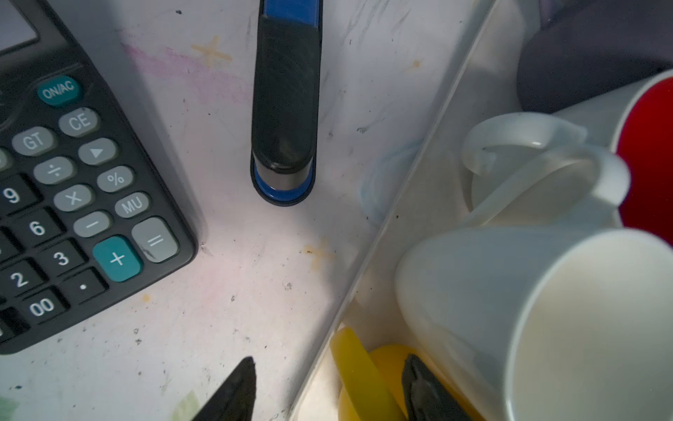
1. Depth order question: does the spot at pixel 263,161 come after the spot at pixel 509,274 going away from the camera?
a) No
b) Yes
b
2. Where along the depth axis is the spot at pixel 469,376, counting from the camera?
a) 8.3 centimetres
b) 4.0 centimetres
a
3. Less than 30 centimetres from the camera: is that where the spot at pixel 114,169 is?
a) No
b) Yes
b
4. What depth would a depth sensor at the camera report for the spot at pixel 241,92?
a) 67.7 centimetres
b) 15.1 centimetres
c) 32.0 centimetres
b
5. Estimate how far from the lens the spot at pixel 75,37 is.
a) 39.3 centimetres
b) 13.4 centimetres
c) 67.4 centimetres
d) 23.0 centimetres
b
6. What's the camera's distance to the spot at pixel 159,164?
a) 14.5 centimetres
b) 7.2 centimetres
a
7. What's the spatial distance between the spot at pixel 241,92 and the spot at pixel 509,274?
a) 152.1 centimetres
b) 34.8 centimetres
c) 72.8 centimetres
d) 16.7 centimetres
d
